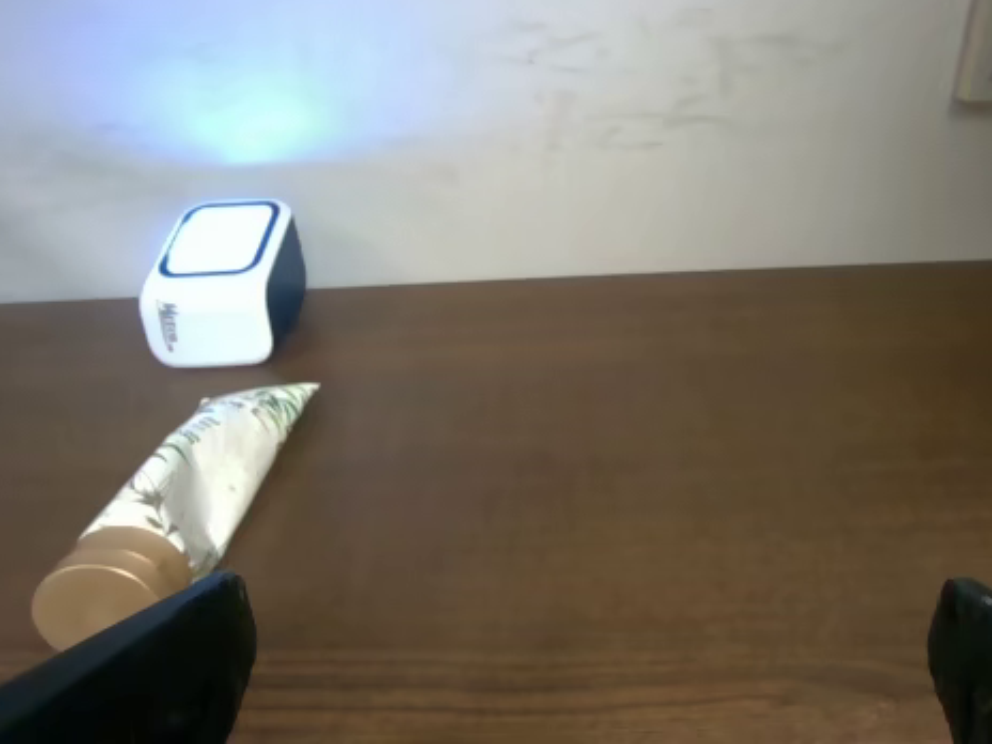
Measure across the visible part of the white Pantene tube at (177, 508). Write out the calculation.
Actual size ≈ 5.6 cm
Opposite edges: (135, 472), (226, 550)
Apparent size = √((226 − 135)² + (550 − 472)²) = 120 px
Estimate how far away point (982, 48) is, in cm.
54.4
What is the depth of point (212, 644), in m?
0.085
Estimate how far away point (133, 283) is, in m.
0.626
